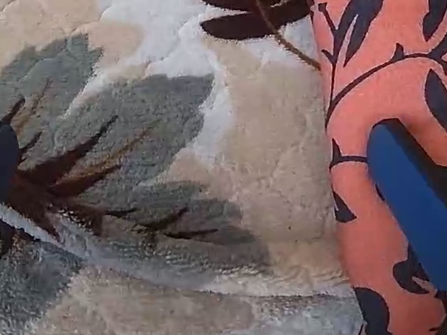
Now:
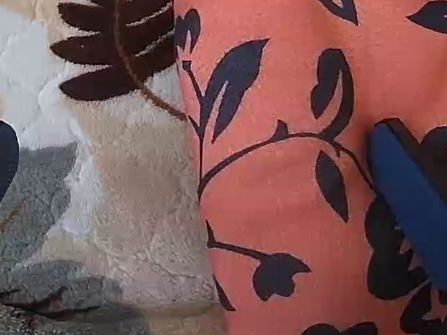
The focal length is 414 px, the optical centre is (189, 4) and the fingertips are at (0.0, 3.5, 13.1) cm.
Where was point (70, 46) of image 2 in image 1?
out of view
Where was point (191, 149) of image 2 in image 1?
[320, 83]
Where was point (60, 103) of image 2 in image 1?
[199, 38]
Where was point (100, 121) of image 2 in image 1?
[237, 57]
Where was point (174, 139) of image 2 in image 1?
[302, 79]
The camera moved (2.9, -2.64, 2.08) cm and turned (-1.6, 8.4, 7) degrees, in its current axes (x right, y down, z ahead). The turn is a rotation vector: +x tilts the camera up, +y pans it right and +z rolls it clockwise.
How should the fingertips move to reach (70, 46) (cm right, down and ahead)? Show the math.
Match in image 1: out of view, so can't triangulate
Depth by eye ~ 15.7 cm
Right of the camera ~ -4.7 cm
Down from the camera ~ 1.6 cm
From the fingertips = (right, down, depth) - fingertips = (-4.7, 1.6, 15.7) - (0.0, 3.5, 13.1) = (-4.7, -1.9, 2.6) cm
Between the fingers? no
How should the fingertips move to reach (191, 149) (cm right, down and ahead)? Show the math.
Match in image 1: (320, 83)
Lens distortion: small
Corrected for the turn = (320, 83) rotated by (1.6, -8.4, -7) degrees = (263, 56)
Parallax in y = 56 - 149 = -93 px
Pixels from centre = 56 - 4 = 52 px
Depth = (focal length * move down - pixels from centre * move ahead) / parallax = (414 * (-2.64) - 52 * 2.08) / (-93) = (-1092.96 - 108.16) / (-93) = -1201.12 / (-93) = 12.9 cm
Right of the camera ~ 0.1 cm
Down from the camera ~ 4.7 cm
From the fingertips = (right, down, depth) - fingertips = (0.1, 4.7, 12.9) - (0.0, 3.5, 13.1) = (0.1, 1.2, -0.2) cm
Between the fingers? maybe
